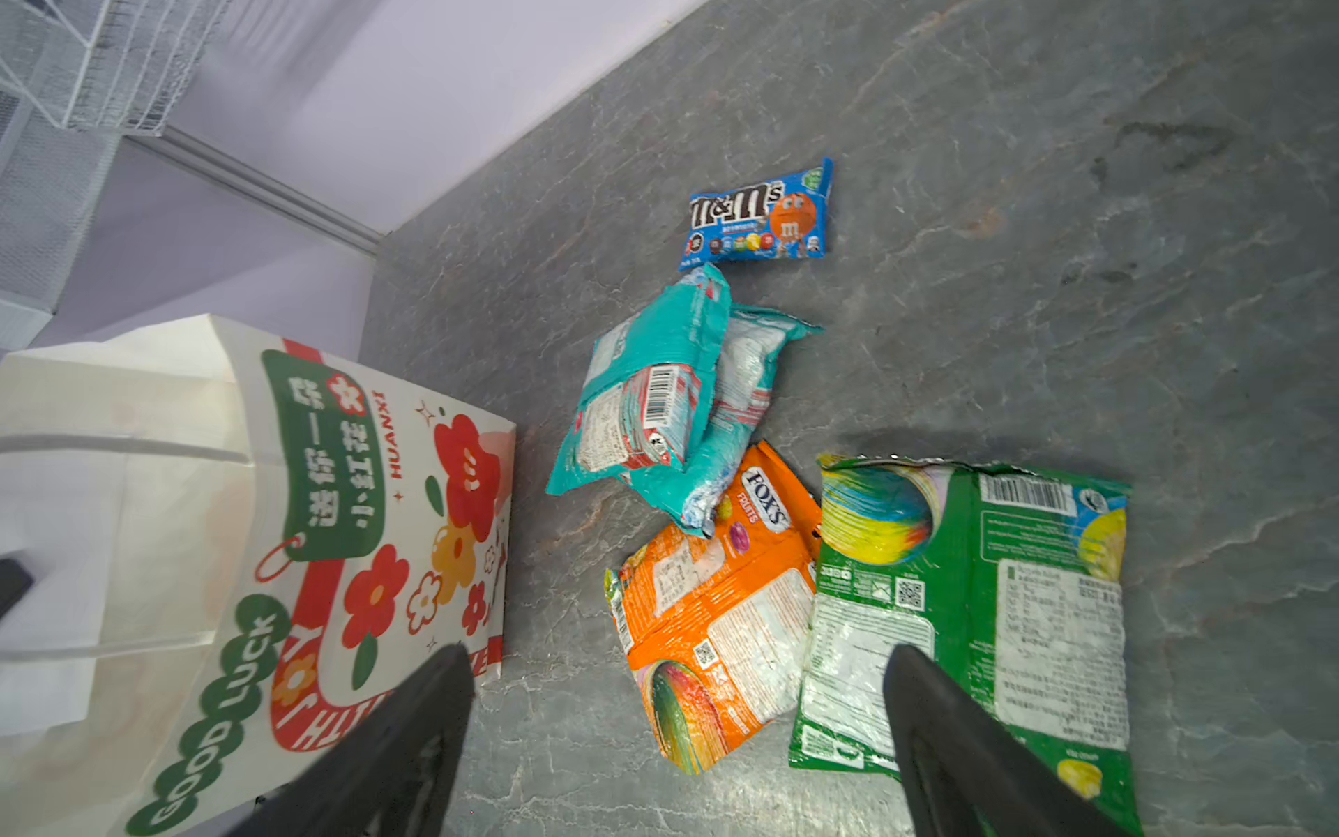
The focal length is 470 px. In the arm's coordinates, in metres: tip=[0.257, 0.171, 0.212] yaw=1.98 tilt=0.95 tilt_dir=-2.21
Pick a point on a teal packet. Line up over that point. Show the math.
Teal packet: at (681, 492)
Spot straight below the gripper: (870, 607)
Gap right in the picture ≈ -0.100 m
Gap up in the picture ≈ 0.059 m
Picture right, in the arm's axes = (cos(yaw), sin(yaw)) = (cos(1.98), sin(1.98)) = (-0.398, 0.917)
Picture up, in the arm's axes = (-sin(yaw), cos(yaw)) = (-0.917, -0.398)
Move = gap right · picture right + gap up · picture up = -0.100 · (-0.398, 0.917) + 0.059 · (-0.917, -0.398) = (-0.014, -0.115) m
Target = tip + move = (0.257, 0.171) + (-0.014, -0.115) = (0.243, 0.056) m
Distance to move = √((-0.014)² + (-0.115)²) = 0.116 m
Lined up to begin with (within 0.02 m)? 0.116 ≥ 0.02, so no
